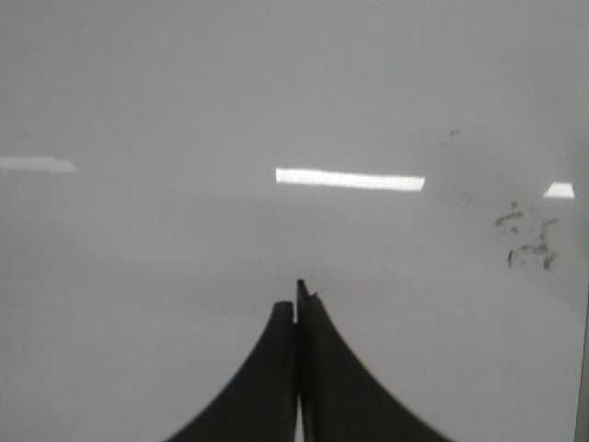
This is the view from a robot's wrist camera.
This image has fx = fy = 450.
Any idea how far point (458, 185) is from point (317, 45)? I need it in m. ~0.167 meters
For this image, determine the depth of point (588, 102). I need it in m. ~0.375 meters
Can you tell how far point (458, 185) is from the camera? I need it in m. ~0.383 meters
depth of point (403, 296)
I need it in m. ~0.389 meters
